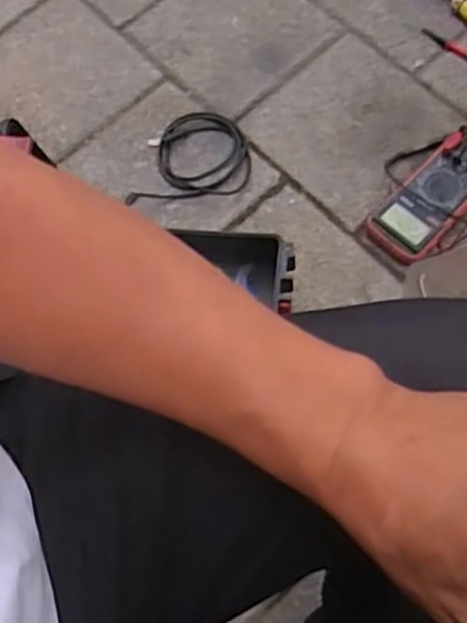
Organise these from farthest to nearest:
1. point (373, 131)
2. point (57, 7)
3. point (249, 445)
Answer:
1. point (57, 7)
2. point (373, 131)
3. point (249, 445)

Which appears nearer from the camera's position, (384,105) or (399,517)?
(399,517)

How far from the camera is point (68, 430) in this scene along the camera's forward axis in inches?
15.34

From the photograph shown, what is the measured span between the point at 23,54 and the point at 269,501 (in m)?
0.915

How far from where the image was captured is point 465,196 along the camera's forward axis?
88.0cm

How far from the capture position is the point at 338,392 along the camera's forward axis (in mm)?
293

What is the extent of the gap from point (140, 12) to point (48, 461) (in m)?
0.882

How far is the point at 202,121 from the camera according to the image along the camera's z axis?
3.239 ft

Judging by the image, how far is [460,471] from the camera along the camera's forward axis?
10.01 inches

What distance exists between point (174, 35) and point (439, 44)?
0.396m

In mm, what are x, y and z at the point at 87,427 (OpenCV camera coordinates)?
(-80, 64, 389)

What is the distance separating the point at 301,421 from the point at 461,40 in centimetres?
89.4

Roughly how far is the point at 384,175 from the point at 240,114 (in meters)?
0.227

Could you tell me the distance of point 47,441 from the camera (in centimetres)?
38.7

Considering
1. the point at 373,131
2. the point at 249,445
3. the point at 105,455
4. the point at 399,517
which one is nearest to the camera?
the point at 399,517

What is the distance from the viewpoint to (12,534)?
32.1 cm

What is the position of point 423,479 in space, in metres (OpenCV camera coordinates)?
(0.072, 0.064, 0.261)

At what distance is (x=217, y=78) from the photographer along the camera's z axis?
1.018 metres

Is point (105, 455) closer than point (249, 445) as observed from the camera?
No

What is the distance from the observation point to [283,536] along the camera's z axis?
0.363m

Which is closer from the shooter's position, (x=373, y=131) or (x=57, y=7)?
(x=373, y=131)

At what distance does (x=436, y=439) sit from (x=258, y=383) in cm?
7.5

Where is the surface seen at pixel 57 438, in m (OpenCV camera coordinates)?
(-0.096, 0.070, 0.387)
